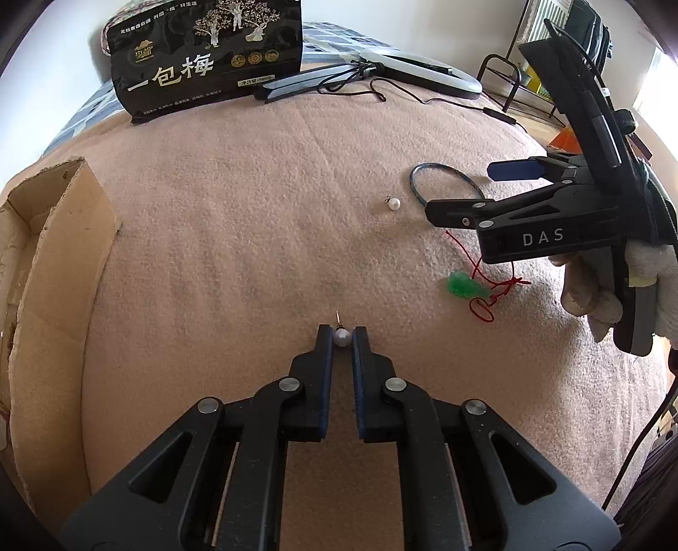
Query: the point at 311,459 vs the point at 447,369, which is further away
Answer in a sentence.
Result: It would be the point at 447,369.
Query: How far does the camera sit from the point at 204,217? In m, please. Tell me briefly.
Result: Somewhere near 0.154 m.
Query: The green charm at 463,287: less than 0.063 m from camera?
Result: no
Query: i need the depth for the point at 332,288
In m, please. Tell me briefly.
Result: 0.139 m.
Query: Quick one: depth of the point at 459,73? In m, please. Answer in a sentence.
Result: It's roughly 0.417 m from the lens.
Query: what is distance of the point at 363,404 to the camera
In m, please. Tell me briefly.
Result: Somewhere near 0.073 m.
